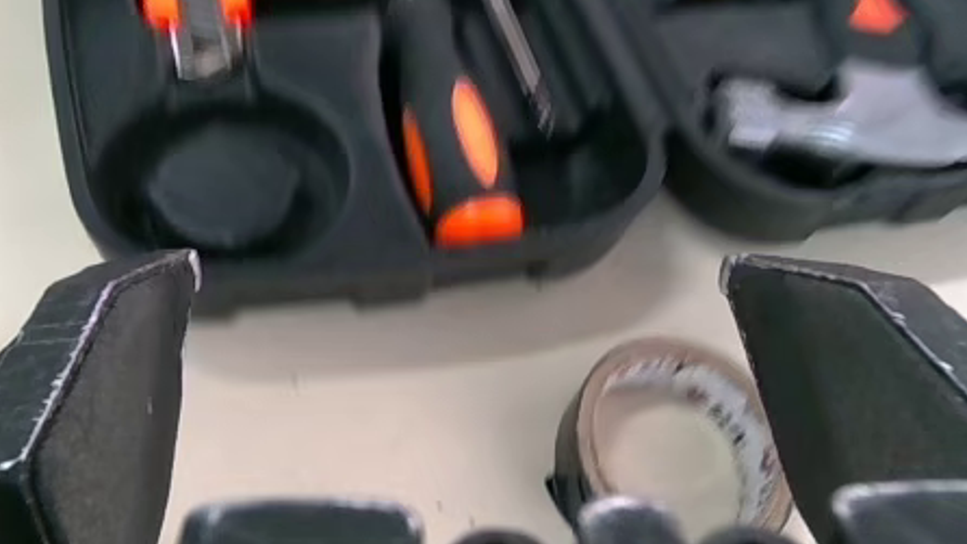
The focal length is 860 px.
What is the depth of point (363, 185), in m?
0.200
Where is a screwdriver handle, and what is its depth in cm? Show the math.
Pixel: (456, 154)
Endpoints: (404, 135), (486, 107)
Apparent size = √((486 - 404)² + (135 - 107)²) = 87 px
True size ≈ 2.2 cm
Depth = focal length × true size / apparent size = 860 × 2.2 / 87 = 21.7 cm
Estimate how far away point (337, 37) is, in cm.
22.7
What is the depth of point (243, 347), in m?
0.199
